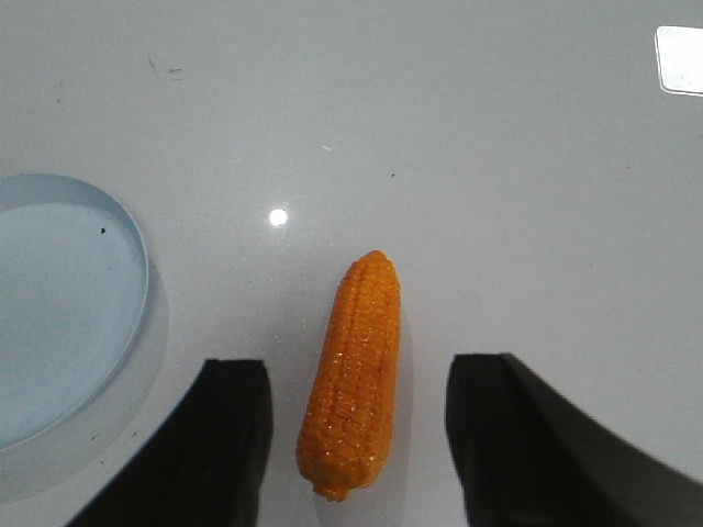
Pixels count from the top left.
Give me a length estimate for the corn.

About 13.1 cm.

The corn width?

About 4.1 cm.

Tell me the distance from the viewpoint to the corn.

About 25.4 cm.

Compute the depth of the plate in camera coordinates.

About 36.1 cm.

